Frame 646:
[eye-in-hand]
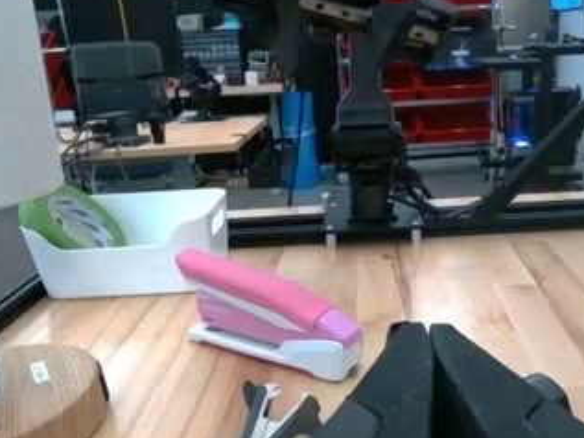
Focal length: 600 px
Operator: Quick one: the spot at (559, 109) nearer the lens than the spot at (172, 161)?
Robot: no
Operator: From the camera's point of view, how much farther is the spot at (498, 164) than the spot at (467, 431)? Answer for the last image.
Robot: roughly 433.5 centimetres
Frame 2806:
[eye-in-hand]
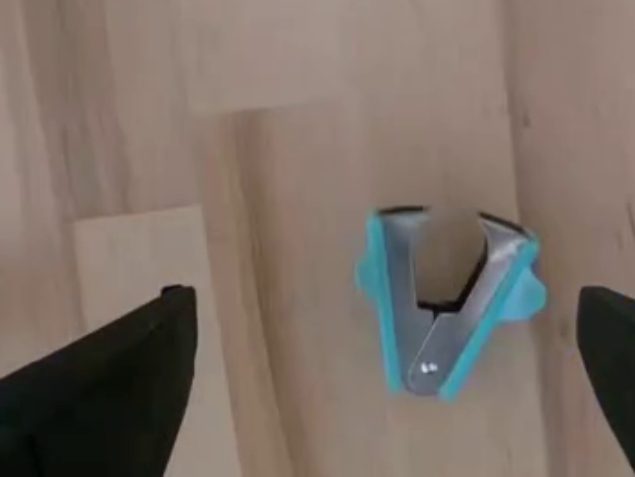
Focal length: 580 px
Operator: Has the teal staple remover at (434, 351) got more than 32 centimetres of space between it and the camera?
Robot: no
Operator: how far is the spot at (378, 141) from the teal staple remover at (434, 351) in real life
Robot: roughly 6.2 centimetres
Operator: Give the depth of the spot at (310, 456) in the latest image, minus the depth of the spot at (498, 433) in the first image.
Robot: 11.9 centimetres
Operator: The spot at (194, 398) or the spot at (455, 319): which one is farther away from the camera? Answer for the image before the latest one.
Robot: the spot at (455, 319)
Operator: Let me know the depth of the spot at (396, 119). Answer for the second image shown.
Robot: roughly 16.7 centimetres
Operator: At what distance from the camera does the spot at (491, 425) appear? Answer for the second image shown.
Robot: roughly 17.4 centimetres
